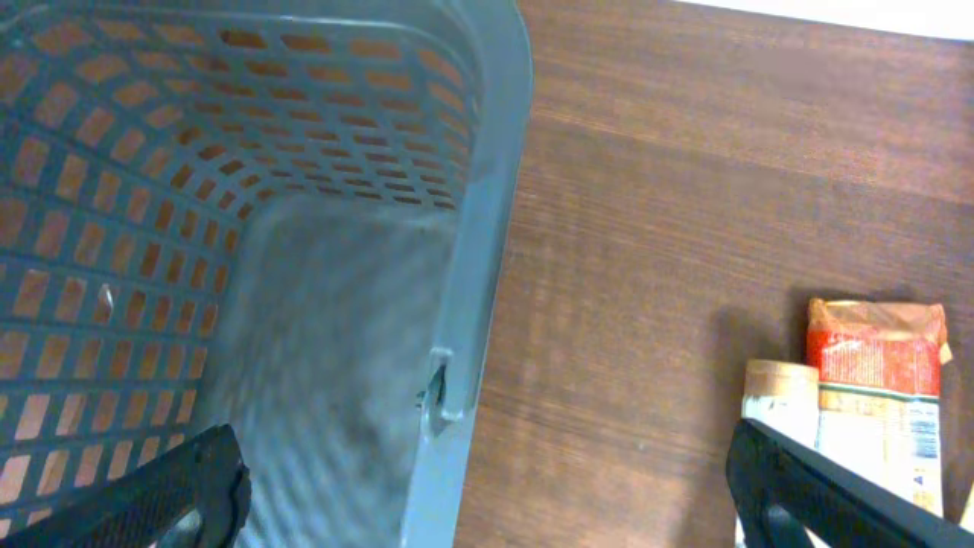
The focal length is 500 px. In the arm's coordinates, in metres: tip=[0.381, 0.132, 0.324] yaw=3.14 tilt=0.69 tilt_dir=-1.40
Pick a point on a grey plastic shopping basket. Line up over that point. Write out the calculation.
Grey plastic shopping basket: pixel (292, 131)
Going straight down, the gripper lands at: (544, 402)
Gap right in the image ≈ -0.155 m
Gap up in the image ≈ 0.175 m
Image right, in the arm's axes = (cos(yaw), sin(yaw)) = (cos(3.14), sin(3.14)) = (-1.000, 0.002)
Image up, in the arm's axes = (-sin(yaw), cos(yaw)) = (-0.002, -1.000)
Move = gap right * image right + gap up * image up = -0.155 * (-1.000, 0.002) + 0.175 * (-0.002, -1.000) = (0.155, -0.175) m
New position = tip + move = (0.381, 0.132) + (0.155, -0.175) = (0.536, -0.043) m
Length of the move = sqrt(0.155^2 + (-0.175)^2) = 0.234 m
Lined up already (within 0.02 m)? 0.234 >= 0.02, so no
